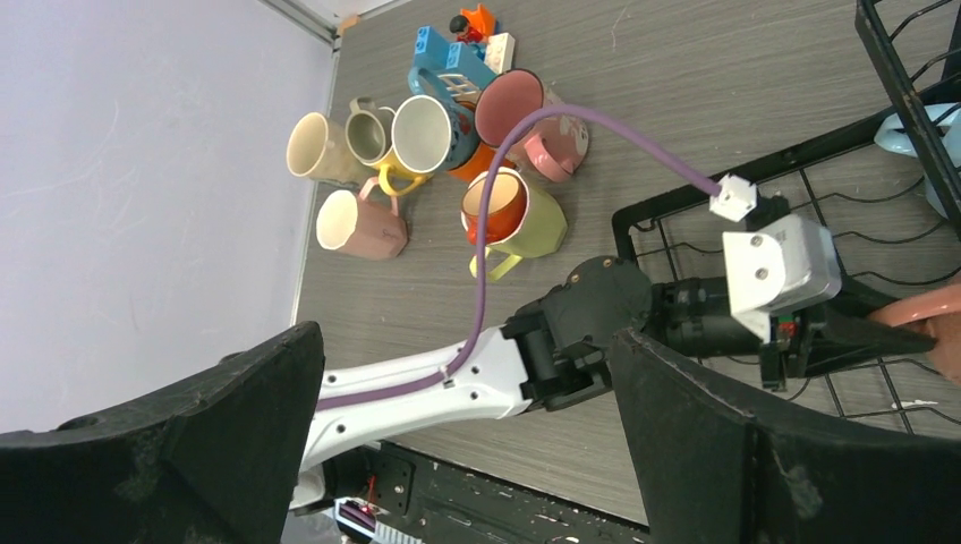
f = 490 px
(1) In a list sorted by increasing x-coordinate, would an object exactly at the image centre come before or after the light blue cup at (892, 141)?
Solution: before
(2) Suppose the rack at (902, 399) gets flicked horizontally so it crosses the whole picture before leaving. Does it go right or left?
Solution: left
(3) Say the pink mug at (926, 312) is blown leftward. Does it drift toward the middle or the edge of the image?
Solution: the middle
